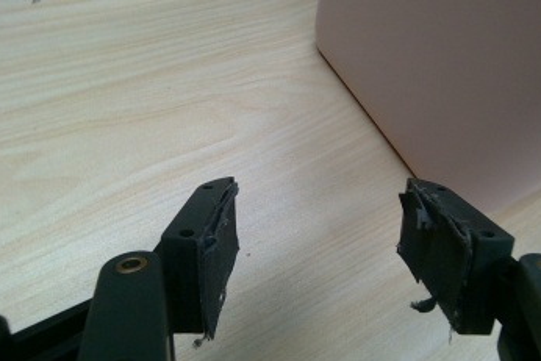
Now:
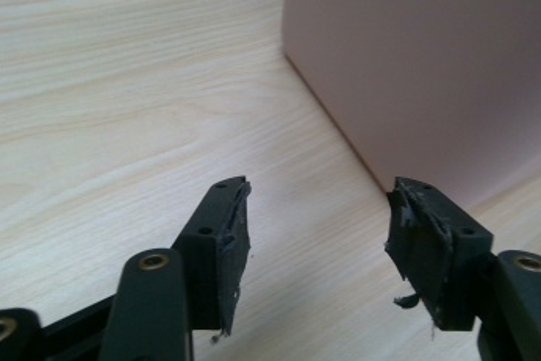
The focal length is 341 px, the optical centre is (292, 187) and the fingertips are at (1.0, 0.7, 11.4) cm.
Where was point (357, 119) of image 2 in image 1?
[395, 113]
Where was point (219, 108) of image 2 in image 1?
[256, 104]
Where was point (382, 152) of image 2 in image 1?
[421, 146]
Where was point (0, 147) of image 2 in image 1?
[49, 142]
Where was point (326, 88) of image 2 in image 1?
[362, 82]
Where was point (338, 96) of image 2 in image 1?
[375, 90]
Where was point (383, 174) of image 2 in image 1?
[420, 170]
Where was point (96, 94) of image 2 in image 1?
[136, 90]
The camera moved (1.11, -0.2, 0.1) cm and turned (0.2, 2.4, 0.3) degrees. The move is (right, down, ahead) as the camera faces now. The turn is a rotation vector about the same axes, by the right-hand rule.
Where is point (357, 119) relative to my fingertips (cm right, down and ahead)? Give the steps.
Same point in image 1: (395, 113)
Lens distortion: small
Corrected for the turn = (395, 113) rotated by (-0.2, -2.4, -0.3) degrees = (379, 115)
Shift in x = 379 − 357 = 22 px
Pixels from centre = 379 − 292 = 87 px
Depth = (focal length × move right − pixels from centre × move ahead) / shift = (341 × 1.11 − 87 × 0.1) / 22 = (378.51 − 8.7) / 22 = 369.81 / 22 = 16.8 cm
Right of the camera = (x − centre x) × depth / focal length = (357 − 292) × 16.8 / 341 = 3.2 cm
Down from the camera = (y − centre y) × depth / focal length = (119 − 187) × 16.8 / 341 = -3.4 cm
Offset = (right, down, depth) − fingertips = (3.2, -3.4, 16.8) − (1.0, 0.7, 11.4) = (2.2, -4.1, 5.4) cm
Is that point where the fingertips would close? no
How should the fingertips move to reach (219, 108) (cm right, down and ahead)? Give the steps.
Same point in image 1: (256, 104)
Lens distortion: small
Corrected for the turn = (256, 104) rotated by (-0.2, -2.4, -0.3) degrees = (241, 105)
Shift in x = 241 − 219 = 22 px
Pixels from centre = 241 − 292 = -51 px
Depth = (focal length × move right − pixels from centre × move ahead) / shift = (341 × 1.11 − (-51) × 0.1) / 22 = (378.51 − (-5.1)) / 22 = 383.61 / 22 = 17.4 cm
Right of the camera = (x − centre x) × depth / focal length = (219 − 292) × 17.4 / 341 = -3.7 cm
Down from the camera = (y − centre y) × depth / focal length = (108 − 187) × 17.4 / 341 = -4.0 cm
Offset = (right, down, depth) − fingertips = (-3.7, -4.0, 17.4) − (1.0, 0.7, 11.4) = (-4.7, -4.7, 6.0) cm
Is that point where the fingertips would close? no
